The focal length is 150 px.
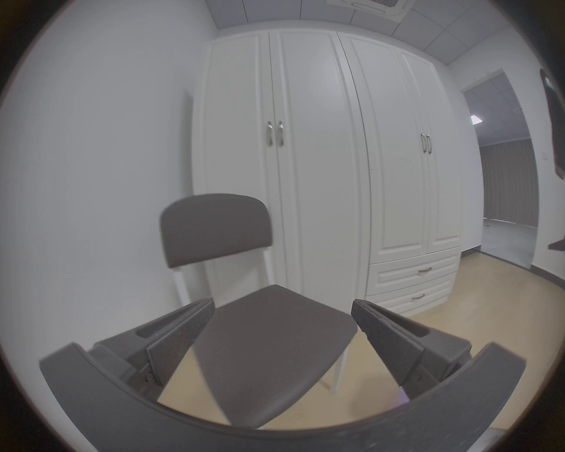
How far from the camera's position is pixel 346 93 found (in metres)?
0.533

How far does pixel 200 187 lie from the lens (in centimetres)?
62.6

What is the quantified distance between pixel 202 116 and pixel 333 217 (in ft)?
2.523

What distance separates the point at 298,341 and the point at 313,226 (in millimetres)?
442

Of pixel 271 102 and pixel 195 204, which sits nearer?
pixel 195 204

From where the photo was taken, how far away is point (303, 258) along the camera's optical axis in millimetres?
665

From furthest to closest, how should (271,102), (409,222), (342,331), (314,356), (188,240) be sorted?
(409,222), (271,102), (188,240), (342,331), (314,356)

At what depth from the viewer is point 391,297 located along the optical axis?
0.686 metres

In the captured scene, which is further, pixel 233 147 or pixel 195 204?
pixel 233 147

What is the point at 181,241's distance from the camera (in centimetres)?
38.5

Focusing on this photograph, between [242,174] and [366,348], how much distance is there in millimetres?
1064

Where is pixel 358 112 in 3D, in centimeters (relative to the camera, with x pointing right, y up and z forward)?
(35.3, 52.3, 54.9)

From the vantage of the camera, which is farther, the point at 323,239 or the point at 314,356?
the point at 323,239

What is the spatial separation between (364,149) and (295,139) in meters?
0.312

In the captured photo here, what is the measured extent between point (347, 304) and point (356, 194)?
1.811 feet

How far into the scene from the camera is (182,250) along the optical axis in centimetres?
38.3

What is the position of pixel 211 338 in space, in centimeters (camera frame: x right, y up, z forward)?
(-18.3, -28.9, 31.8)

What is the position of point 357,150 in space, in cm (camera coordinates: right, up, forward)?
(33.1, 33.3, 58.2)

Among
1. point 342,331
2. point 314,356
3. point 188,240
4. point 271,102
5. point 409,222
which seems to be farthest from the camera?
point 409,222

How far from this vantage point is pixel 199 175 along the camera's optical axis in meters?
0.618

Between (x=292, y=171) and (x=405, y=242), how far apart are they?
659 mm

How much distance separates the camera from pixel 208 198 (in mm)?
452

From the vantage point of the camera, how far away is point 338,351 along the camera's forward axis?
0.268 metres
